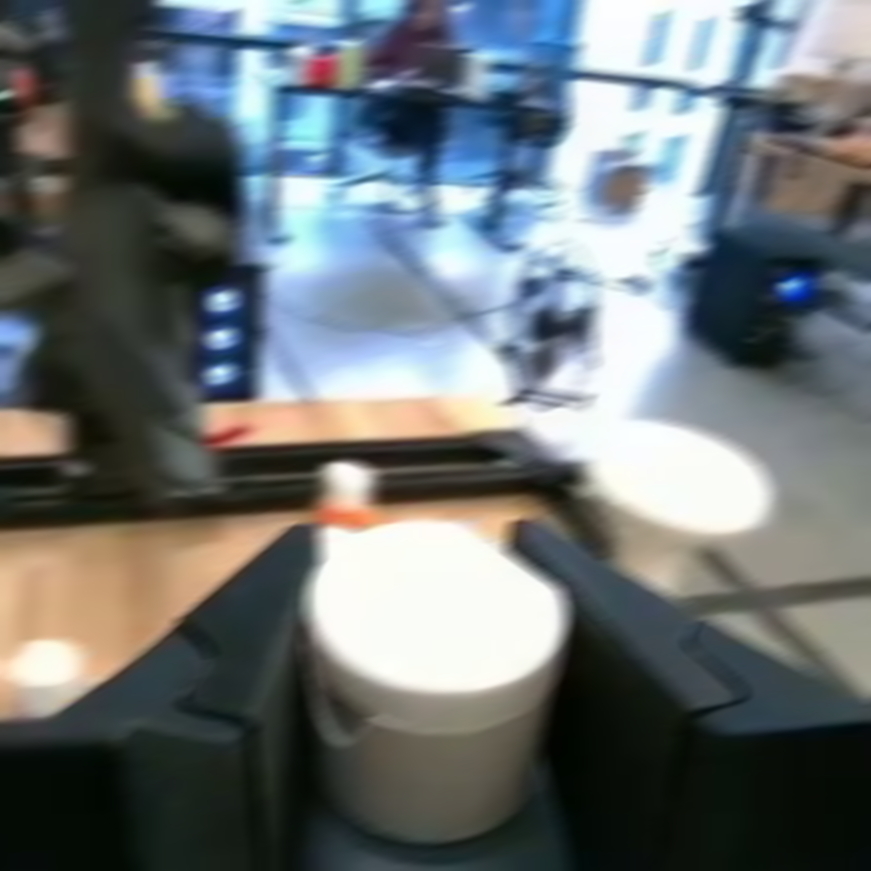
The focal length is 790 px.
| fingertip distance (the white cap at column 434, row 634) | 3.2 cm. |
